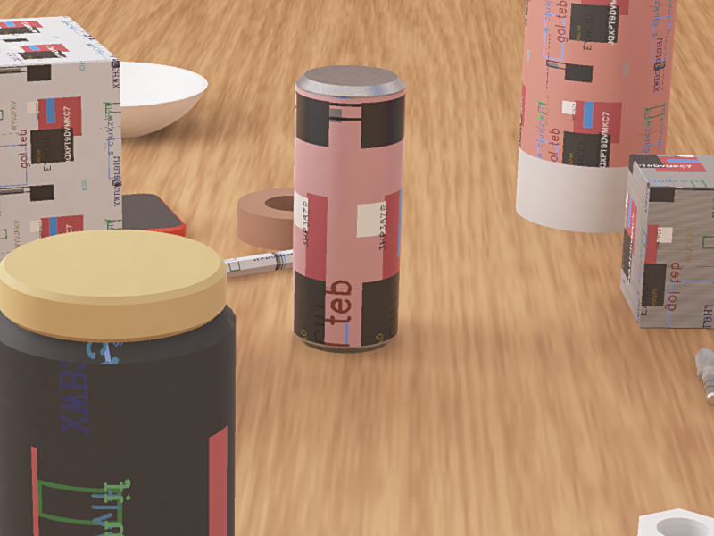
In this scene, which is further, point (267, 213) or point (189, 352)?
point (267, 213)

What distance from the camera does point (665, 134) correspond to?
47.35 inches

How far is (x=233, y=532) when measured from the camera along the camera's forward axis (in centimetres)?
67.8

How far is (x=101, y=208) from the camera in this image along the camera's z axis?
34.69 inches

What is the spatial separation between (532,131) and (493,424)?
32.7 cm

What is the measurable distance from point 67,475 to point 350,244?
35.6 cm

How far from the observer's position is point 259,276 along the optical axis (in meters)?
1.100

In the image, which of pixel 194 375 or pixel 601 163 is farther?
pixel 601 163

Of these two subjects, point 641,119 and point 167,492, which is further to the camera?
point 641,119

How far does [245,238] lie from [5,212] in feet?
0.992

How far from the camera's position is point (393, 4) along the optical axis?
6.062ft

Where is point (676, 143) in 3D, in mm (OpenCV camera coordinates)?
(221, -86, 1396)

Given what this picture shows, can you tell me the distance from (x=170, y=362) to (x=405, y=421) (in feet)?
0.980

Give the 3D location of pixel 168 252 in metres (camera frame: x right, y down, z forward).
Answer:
(-0.062, -0.005, 0.662)

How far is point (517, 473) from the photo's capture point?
86.0 cm

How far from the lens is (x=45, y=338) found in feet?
2.058

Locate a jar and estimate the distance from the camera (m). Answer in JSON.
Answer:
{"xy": [116, 387], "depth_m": 0.623}

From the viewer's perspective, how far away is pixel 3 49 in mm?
876
